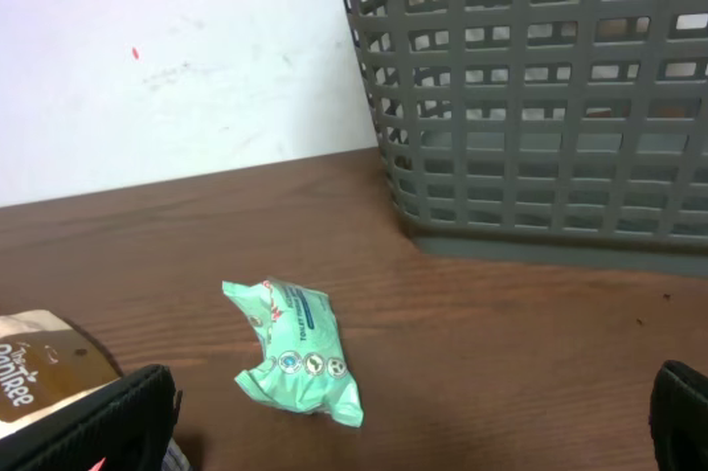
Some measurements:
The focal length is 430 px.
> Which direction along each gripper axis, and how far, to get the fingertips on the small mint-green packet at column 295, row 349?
Move 51mm left, 106mm down and 136mm forward.
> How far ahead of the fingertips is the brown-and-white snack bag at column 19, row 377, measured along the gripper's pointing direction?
Approximately 136mm.
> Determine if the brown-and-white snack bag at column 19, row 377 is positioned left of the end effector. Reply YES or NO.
YES.
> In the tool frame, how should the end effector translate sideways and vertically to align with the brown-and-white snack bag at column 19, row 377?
It's 233mm left and 130mm down.
